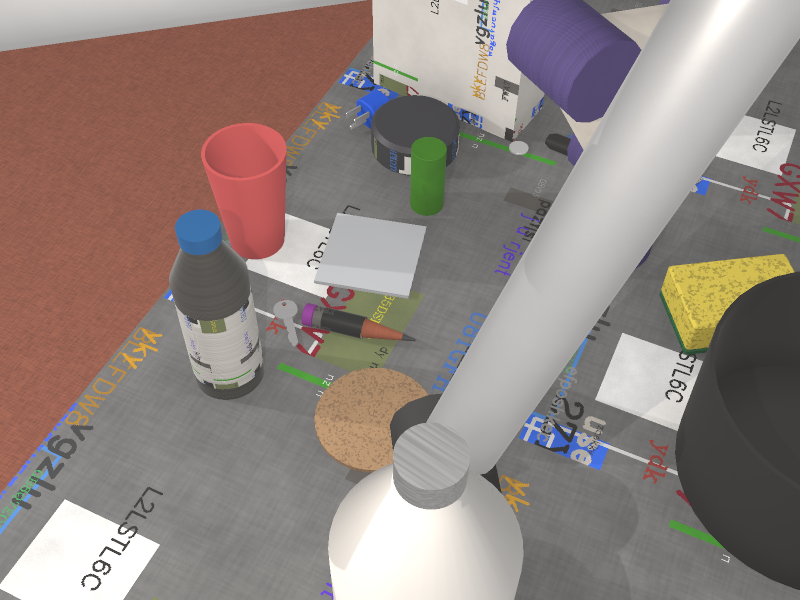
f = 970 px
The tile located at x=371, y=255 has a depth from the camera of 0.853 meters.
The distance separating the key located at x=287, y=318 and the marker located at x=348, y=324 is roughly 0.056 meters.
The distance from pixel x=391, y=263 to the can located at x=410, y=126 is 0.150 meters.
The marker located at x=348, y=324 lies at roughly 0.788 meters from the camera.
